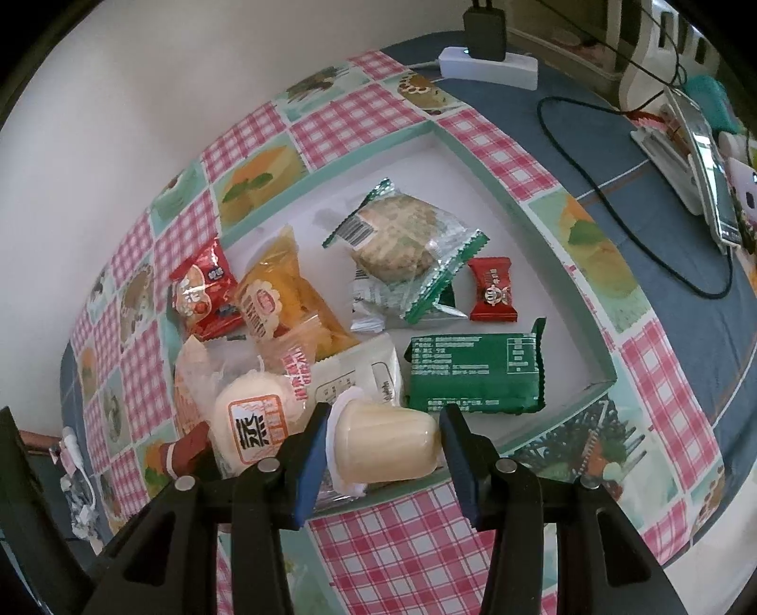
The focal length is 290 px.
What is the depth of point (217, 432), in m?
0.12
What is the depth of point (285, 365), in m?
0.14
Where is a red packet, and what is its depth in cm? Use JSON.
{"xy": [492, 306], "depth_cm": 16.1}
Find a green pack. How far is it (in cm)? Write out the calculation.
Position in the image: (482, 372)
Edge pixels: (476, 411), (477, 334)
Apparent span = sqrt((477 - 476)^2 + (411 - 334)^2) = 77 px
True span ≈ 4.0 cm
Distance = focal length * true span / apparent span = 290 * 4.0 / 77 = 15.1 cm
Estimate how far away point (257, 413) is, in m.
0.12
